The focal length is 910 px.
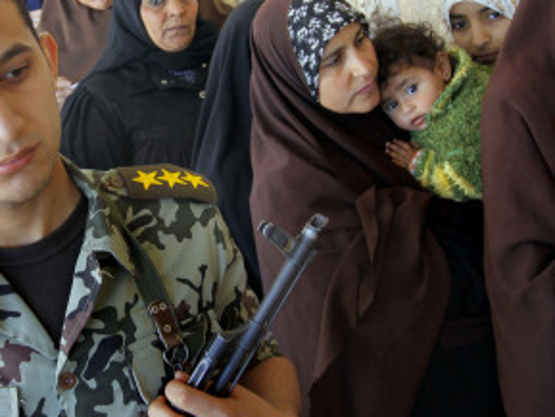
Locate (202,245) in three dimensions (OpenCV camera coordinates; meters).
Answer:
(-0.11, 0.06, 1.36)

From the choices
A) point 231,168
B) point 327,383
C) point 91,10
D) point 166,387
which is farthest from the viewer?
point 91,10

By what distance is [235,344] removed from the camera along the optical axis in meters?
1.19

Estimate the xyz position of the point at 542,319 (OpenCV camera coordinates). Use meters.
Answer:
(0.55, 0.23, 1.95)

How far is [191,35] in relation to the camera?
328 centimetres

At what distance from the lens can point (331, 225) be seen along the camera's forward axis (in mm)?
2192

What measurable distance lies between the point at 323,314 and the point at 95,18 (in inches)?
95.5

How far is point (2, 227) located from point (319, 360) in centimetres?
106

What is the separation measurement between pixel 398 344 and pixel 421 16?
4.93 feet

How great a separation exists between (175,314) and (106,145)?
1.87 metres

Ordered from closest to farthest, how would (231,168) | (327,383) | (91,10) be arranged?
(327,383)
(231,168)
(91,10)

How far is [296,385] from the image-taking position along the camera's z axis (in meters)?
1.39

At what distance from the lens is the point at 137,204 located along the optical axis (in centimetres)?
137

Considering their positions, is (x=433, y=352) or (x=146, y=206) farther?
(x=433, y=352)

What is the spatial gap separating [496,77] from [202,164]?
105 cm

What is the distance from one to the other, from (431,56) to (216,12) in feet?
7.27

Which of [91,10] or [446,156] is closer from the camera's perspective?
[446,156]

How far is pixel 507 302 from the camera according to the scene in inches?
78.9

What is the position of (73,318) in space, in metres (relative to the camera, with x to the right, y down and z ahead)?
(-0.28, 0.15, 1.22)

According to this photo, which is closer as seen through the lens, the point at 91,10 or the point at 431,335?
the point at 431,335

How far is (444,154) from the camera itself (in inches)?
87.5

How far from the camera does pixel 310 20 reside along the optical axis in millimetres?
2305

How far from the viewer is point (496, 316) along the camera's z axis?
2.07 m
